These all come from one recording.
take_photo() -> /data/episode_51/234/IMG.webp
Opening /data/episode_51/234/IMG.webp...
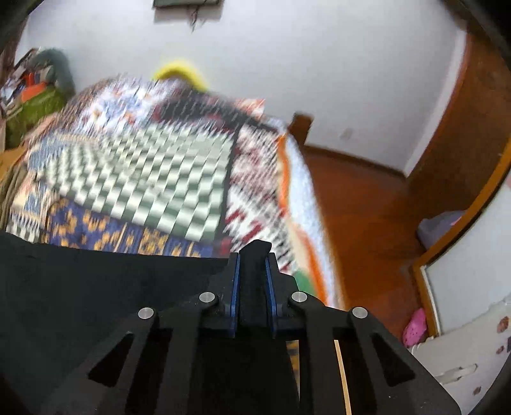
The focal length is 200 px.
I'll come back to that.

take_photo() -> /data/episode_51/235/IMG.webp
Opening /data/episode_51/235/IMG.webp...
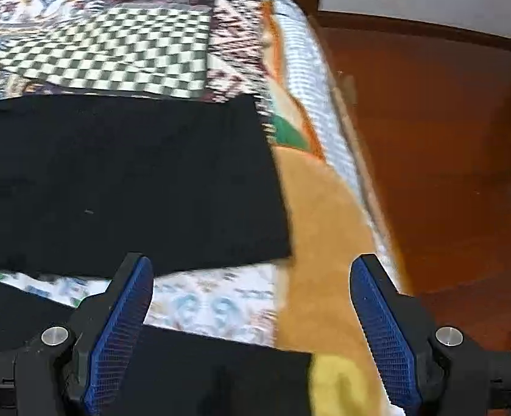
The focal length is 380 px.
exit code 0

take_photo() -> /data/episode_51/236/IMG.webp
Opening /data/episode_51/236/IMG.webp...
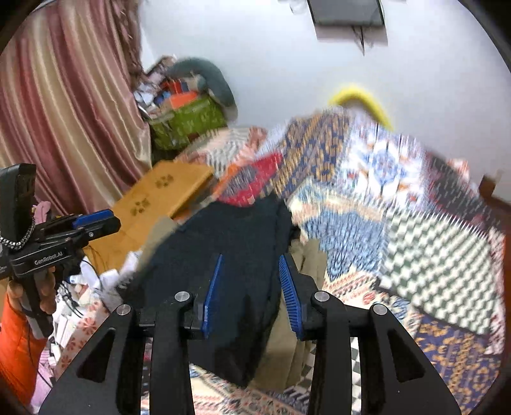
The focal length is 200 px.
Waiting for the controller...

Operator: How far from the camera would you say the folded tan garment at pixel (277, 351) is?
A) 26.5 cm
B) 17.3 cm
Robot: B
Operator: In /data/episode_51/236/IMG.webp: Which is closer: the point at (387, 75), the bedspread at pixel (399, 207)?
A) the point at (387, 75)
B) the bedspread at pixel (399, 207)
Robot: B
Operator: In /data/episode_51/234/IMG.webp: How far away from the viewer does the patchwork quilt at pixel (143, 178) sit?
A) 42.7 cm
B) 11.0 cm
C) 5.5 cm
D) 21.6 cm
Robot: D
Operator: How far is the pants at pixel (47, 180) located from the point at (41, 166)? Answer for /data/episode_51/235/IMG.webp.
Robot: 1.8 cm
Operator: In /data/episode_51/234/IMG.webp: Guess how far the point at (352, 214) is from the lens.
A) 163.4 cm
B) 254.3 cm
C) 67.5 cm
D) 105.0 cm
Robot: D
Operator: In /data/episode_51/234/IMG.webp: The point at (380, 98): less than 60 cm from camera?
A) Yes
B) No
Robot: B
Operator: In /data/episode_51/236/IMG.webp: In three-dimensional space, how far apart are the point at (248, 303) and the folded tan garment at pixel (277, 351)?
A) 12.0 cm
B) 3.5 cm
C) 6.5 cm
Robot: C
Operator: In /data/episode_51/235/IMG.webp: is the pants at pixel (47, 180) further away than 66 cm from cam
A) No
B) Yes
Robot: A
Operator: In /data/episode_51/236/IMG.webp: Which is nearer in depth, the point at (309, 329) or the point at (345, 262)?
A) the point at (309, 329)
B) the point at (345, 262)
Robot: A
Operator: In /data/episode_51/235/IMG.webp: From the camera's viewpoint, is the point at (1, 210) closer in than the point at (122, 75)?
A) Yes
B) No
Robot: A
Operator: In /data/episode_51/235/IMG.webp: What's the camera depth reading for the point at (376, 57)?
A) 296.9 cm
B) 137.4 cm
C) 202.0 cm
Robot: B
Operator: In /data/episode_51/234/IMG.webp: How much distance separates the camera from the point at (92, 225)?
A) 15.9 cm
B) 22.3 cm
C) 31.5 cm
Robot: A
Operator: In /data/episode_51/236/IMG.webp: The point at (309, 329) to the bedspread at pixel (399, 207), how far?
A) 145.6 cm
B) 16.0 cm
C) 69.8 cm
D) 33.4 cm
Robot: D
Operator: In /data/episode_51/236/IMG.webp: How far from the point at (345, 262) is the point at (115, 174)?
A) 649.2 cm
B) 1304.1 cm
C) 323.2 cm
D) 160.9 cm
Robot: D
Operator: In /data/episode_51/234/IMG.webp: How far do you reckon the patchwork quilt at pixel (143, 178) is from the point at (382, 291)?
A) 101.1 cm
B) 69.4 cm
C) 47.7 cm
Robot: A
